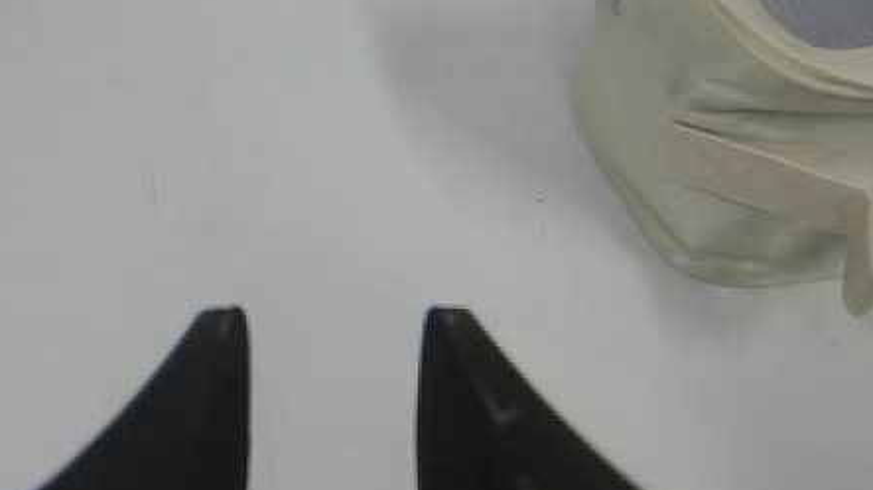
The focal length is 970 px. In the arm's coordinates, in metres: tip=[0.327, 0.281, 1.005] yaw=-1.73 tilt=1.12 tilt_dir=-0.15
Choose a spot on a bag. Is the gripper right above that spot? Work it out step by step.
Bag: pixel (755, 122)
Spot straight below the gripper: below the picture
Gap right in the picture ≈ 0.169 m
Gap up in the picture ≈ 0.205 m
Picture right, in the arm's axes = (cos(yaw), sin(yaw)) = (cos(-1.73), sin(-1.73)) = (-0.159, -0.987)
Picture up, in the arm's axes = (-sin(yaw), cos(yaw)) = (0.987, -0.159)
Move = gap right * picture right + gap up * picture up = 0.169 * (-0.159, -0.987) + 0.205 * (0.987, -0.159) = (0.175, -0.199) m
New position = tip + move = (0.327, 0.281) + (0.175, -0.199) = (0.502, 0.082) m
Distance to move = sqrt(0.175^2 + (-0.199)^2) = 0.265 m
Lined up (within 0.02 m)? 0.265 >= 0.02, so no
